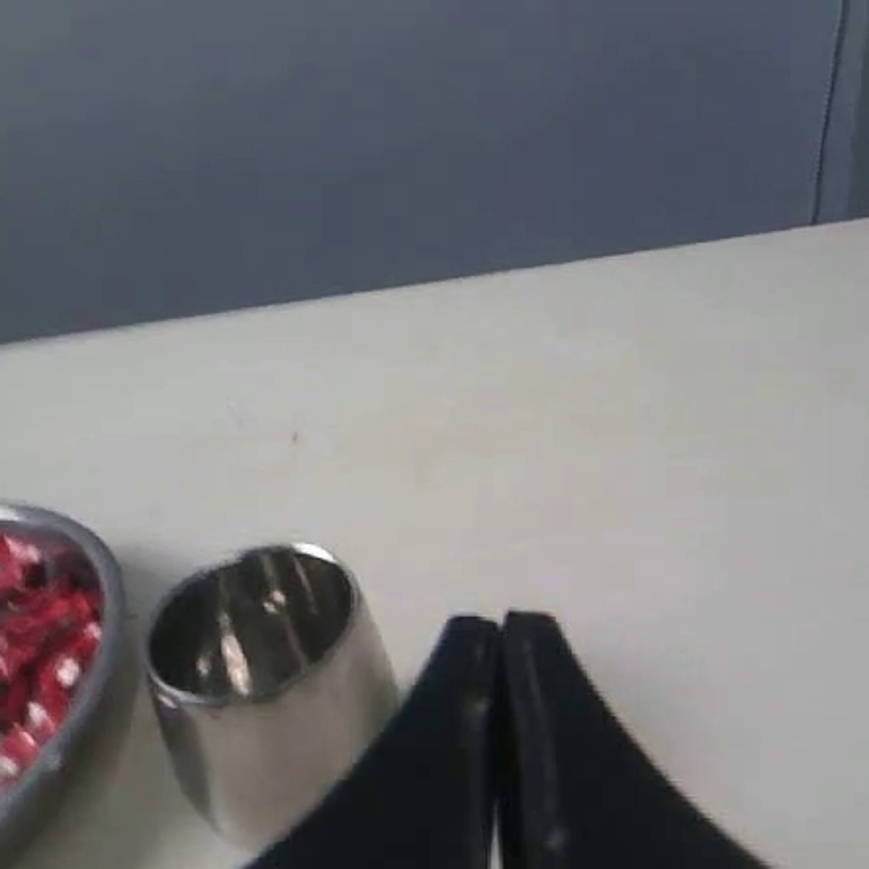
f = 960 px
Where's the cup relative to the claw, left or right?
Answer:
Relative to the gripper, the cup is on the left.
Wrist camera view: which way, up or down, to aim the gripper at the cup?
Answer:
To line up on the cup, the camera view shows the gripper should go down.
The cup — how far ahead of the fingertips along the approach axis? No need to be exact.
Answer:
Along where the gripper points, the separation between its tips and the cup is 127 millimetres.
